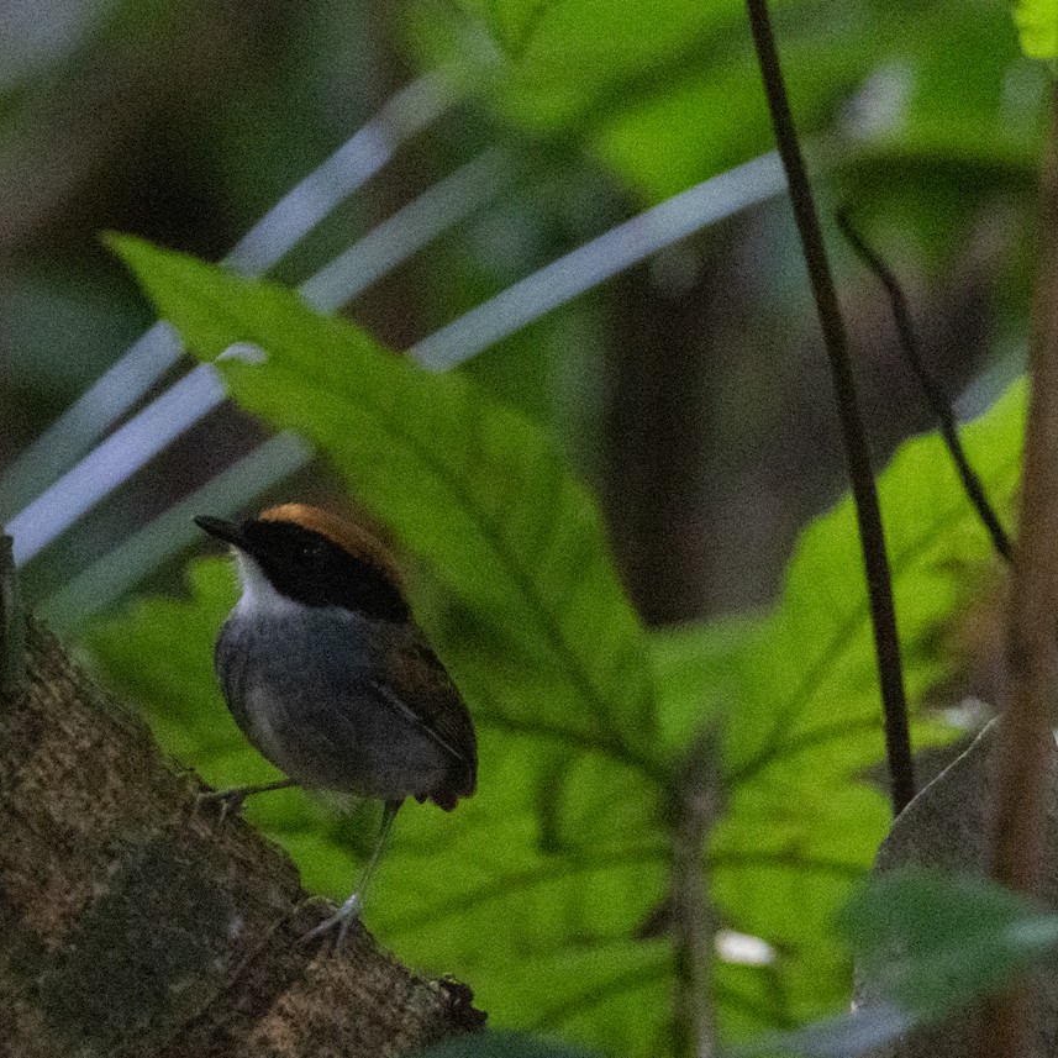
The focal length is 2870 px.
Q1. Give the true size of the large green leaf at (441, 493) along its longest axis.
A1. 169 millimetres

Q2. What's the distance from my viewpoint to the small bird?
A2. 758 millimetres

